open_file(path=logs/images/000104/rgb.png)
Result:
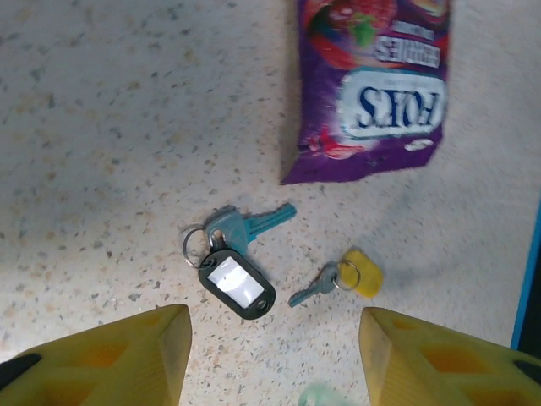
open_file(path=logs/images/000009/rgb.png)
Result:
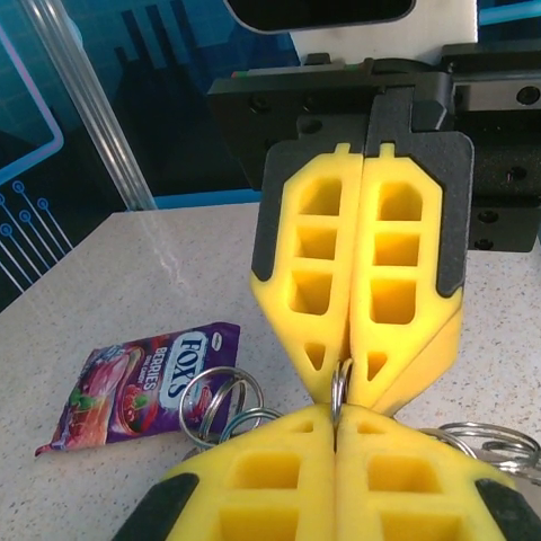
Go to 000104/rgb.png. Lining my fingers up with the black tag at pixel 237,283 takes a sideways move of 1.8 centimeters to the left.
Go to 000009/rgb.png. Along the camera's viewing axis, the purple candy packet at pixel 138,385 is 39.6 centimeters out.
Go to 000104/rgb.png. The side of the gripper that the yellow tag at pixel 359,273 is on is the right.
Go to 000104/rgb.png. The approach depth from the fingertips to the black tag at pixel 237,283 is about 5.4 centimeters.
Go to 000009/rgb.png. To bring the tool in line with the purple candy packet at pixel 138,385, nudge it left.
